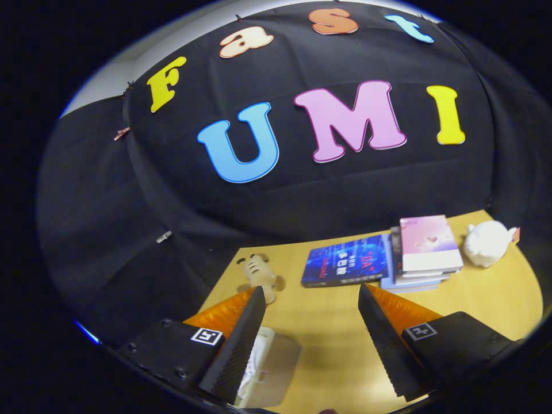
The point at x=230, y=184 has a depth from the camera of 0.850 m.
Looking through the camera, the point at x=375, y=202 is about 0.681 m away.
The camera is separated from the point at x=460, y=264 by 0.267 m.
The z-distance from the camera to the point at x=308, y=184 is 0.735 m.
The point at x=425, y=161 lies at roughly 0.536 m from the camera.
